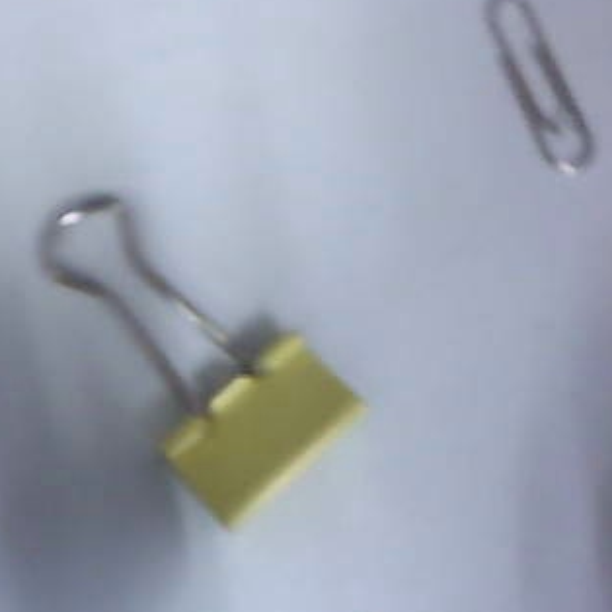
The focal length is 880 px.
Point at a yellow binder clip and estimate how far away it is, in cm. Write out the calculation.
Position in the image: (246, 441)
Opposite edges: (56, 212), (299, 471)
Size in the image = √((299 - 56)² + (471 - 212)²) = 355 px
True size ≈ 4.9 cm
Distance from the camera = focal length · true size / size in the image = 880 · 4.9 / 355 = 12.1 cm
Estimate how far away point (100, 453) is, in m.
0.125
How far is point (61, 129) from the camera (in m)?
0.125
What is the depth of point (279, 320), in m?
0.128
